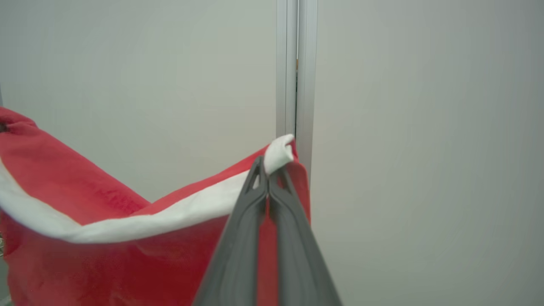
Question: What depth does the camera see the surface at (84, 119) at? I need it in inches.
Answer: 20.7 inches

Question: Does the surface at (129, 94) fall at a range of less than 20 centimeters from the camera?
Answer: no

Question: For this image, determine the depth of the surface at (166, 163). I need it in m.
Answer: 0.479 meters

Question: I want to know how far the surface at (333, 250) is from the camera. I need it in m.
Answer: 0.411 meters

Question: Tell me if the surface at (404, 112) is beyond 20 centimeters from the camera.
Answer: yes

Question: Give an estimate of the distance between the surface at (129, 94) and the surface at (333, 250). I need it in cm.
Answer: 56.5 centimeters

